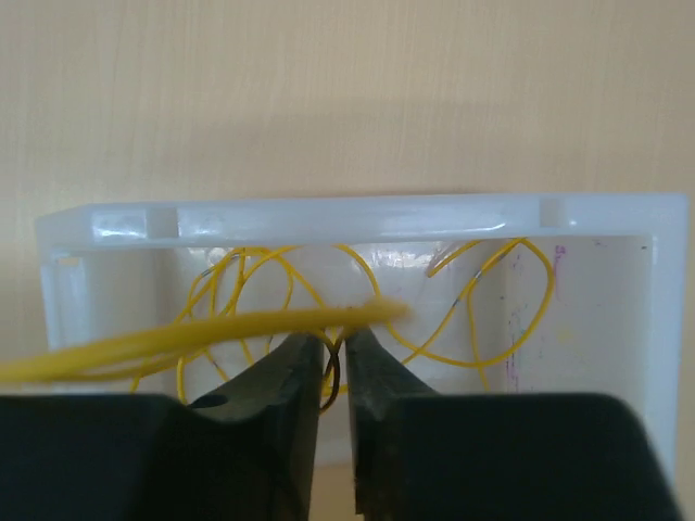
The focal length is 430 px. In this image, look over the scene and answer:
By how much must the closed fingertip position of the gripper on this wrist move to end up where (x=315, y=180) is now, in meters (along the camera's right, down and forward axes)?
(-0.008, -0.052, 0.023)

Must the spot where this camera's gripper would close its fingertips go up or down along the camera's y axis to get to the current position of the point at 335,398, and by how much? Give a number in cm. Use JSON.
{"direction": "down", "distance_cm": 3.6}

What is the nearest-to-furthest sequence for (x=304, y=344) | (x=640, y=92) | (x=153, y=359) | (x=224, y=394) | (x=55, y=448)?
(x=55, y=448), (x=224, y=394), (x=304, y=344), (x=153, y=359), (x=640, y=92)

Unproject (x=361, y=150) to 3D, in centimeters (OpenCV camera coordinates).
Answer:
(0.5, -4.5, 17.3)

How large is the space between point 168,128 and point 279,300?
0.263ft

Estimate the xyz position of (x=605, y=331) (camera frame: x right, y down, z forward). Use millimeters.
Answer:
(74, 20, 123)

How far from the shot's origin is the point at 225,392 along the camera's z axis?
0.258 feet

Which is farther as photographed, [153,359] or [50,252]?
[153,359]

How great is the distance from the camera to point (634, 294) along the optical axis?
11.2 centimetres

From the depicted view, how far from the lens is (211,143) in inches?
6.59

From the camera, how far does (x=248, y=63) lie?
16.7 centimetres

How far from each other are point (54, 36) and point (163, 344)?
123mm

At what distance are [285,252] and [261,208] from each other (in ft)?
0.252

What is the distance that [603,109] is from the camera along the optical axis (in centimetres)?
18.4

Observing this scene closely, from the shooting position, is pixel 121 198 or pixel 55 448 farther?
pixel 121 198

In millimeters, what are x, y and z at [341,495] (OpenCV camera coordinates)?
(-3, 97, 177)

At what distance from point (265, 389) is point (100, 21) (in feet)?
0.529

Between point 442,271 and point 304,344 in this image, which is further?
point 442,271

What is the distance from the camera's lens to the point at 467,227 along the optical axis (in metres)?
0.102

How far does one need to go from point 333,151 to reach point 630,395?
0.128 m

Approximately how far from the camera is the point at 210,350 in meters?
0.173

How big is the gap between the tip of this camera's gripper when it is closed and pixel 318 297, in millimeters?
29

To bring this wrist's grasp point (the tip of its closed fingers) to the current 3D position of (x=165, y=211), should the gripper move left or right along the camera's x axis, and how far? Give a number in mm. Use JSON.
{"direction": "left", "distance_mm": 35}

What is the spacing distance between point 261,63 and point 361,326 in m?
0.112

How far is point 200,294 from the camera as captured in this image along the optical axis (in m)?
0.171

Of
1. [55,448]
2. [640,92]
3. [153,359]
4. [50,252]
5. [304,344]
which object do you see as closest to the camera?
[55,448]

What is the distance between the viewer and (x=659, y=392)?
111 millimetres
